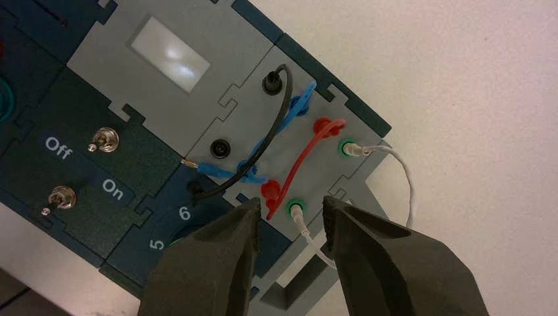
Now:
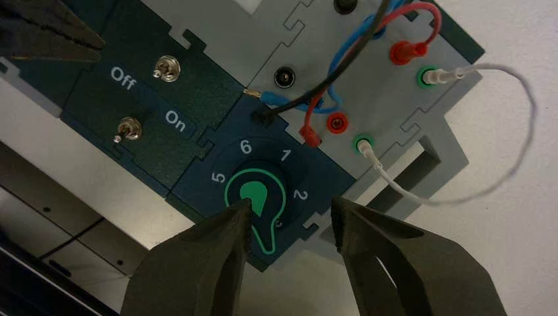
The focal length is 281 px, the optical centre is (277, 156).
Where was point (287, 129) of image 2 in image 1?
[224, 196]
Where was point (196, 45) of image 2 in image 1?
[135, 118]
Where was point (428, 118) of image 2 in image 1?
[351, 184]
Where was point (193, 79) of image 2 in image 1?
[131, 150]
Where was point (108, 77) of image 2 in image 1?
[42, 147]
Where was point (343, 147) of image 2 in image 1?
[277, 212]
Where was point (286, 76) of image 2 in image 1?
[222, 147]
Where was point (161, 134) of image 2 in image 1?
[97, 203]
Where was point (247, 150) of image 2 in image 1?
[185, 216]
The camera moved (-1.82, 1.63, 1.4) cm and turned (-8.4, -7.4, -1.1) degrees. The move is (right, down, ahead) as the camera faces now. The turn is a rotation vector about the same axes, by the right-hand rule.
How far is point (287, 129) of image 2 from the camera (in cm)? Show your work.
Match in image 1: (224, 196)
Lens distortion: small
Corrected for the turn = (224, 196) rotated by (8.4, 7.4, 1.1) degrees = (261, 154)
Parallax in x = 261 − 287 = -26 px
Pixels from centre = 261 − 277 = -16 px
Depth = (focal length × move right − pixels from centre × move ahead) / parallax = (281 × (-1.82) − (-16) × 1.4) / (-26) = (-511.42 − (-22.4)) / (-26) = -489.02 / (-26) = 18.8 cm
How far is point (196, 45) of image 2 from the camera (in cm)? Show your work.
Match in image 1: (135, 118)
Lens distortion: small
Corrected for the turn = (135, 118) rotated by (8.4, 7.4, 1.1) degrees = (176, 76)
Parallax in y = 76 − 45 = 31 px
Pixels from centre = 76 − 156 = -80 px
Depth = (focal length × move down − pixels from centre × move ahead) / parallax = (281 × 1.63 − (-80) × 1.4) / 31 = (458.03 − (-112)) / 31 = 570.03 / 31 = 18.4 cm
